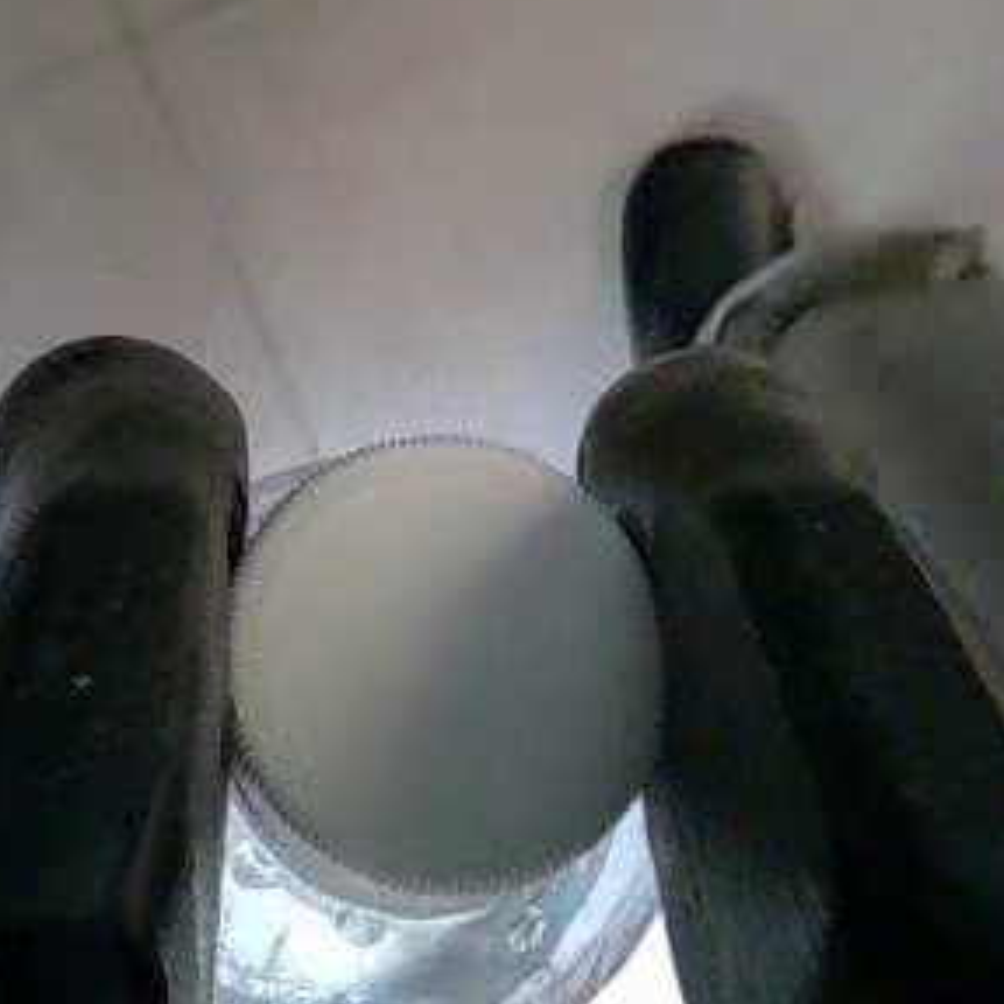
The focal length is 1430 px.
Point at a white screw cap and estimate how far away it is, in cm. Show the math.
Location: (449, 676)
Endpoints: (446, 446), (446, 893)
Apparent size = 893 − 446 = 447 px
True size ≈ 2.7 cm
Distance from the camera = focal length × true size ÷ apparent size = 1430 × 2.7 ÷ 447 = 8.6 cm
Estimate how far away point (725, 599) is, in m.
0.074
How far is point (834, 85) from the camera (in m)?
0.587
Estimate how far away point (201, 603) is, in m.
0.075
